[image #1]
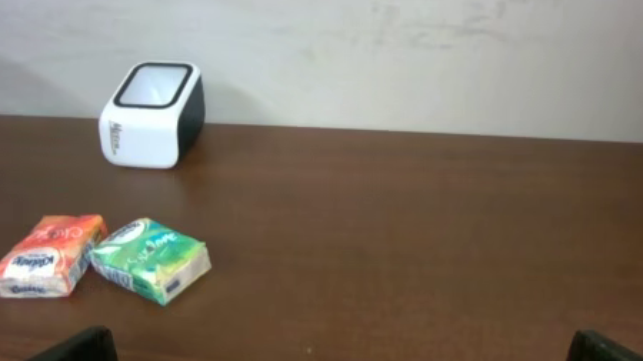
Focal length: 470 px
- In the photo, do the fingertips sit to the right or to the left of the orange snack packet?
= right
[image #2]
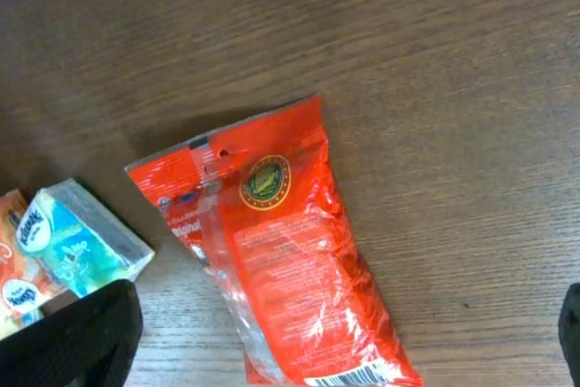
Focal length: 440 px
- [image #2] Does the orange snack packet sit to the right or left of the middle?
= left
